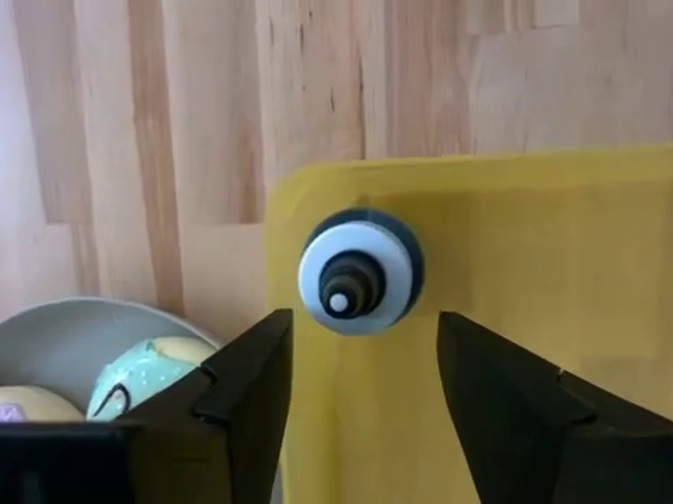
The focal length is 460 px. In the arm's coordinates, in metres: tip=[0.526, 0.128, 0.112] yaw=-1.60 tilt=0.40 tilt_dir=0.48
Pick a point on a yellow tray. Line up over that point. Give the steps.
Yellow tray: pixel (602, 249)
Going straight down, the gripper lands at: (375, 335)
Offset right in the picture ≈ 0.082 m
Offset up in the picture ≈ 0.021 m
Picture right, in the arm's axes = (cos(yaw), sin(yaw)) = (cos(-1.60), sin(-1.60)) = (-0.029, -1.000)
Picture up, in the arm's axes = (-sin(yaw), cos(yaw)) = (1.000, -0.029)
Move = offset right × picture right + offset up × picture up = 0.082 × (-0.029, -1.000) + 0.021 × (1.000, -0.029) = (0.019, -0.083) m
New position = tip + move = (0.526, 0.128) + (0.019, -0.083) = (0.545, 0.045) m
Distance to move = √(0.019² + (-0.083)²) = 0.085 m
Lined up to begin with (within 0.02 m)? 0.085 ≥ 0.02, so no
